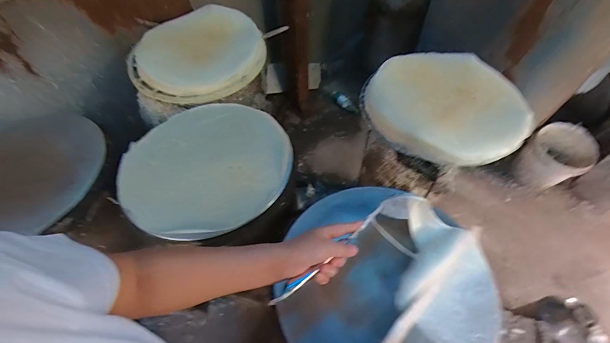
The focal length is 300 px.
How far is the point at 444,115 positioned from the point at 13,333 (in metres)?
0.776

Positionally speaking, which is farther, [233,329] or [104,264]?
[233,329]

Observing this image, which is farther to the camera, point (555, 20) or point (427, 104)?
point (555, 20)

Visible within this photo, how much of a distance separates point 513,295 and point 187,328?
4.667 feet

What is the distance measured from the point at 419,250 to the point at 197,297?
1.251 ft

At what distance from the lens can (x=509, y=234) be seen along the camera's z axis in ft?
4.726

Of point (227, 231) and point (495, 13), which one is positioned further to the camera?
point (495, 13)

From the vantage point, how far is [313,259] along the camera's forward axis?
417 mm

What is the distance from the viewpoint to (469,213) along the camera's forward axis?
1.480 m

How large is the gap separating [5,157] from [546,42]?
1.957 meters

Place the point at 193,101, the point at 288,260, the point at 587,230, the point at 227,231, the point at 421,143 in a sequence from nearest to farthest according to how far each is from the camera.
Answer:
the point at 288,260, the point at 227,231, the point at 421,143, the point at 193,101, the point at 587,230

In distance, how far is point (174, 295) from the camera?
1.191ft

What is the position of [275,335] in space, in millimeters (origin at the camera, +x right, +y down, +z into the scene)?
(-117, 654, 1180)

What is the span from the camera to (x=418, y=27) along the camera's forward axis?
1.734m

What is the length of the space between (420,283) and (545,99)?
50.35 inches

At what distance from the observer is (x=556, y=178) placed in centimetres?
149.2

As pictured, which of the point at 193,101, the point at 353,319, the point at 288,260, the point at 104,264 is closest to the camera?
the point at 104,264

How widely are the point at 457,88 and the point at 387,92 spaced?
0.612 feet

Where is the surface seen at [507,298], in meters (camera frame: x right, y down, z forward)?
(0.878, 0.550, 1.279)

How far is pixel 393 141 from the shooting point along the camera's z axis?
2.315ft

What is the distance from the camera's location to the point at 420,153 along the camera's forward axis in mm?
680

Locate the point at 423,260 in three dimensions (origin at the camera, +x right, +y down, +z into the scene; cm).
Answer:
(20.4, 15.4, 50.9)

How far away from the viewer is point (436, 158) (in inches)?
26.26
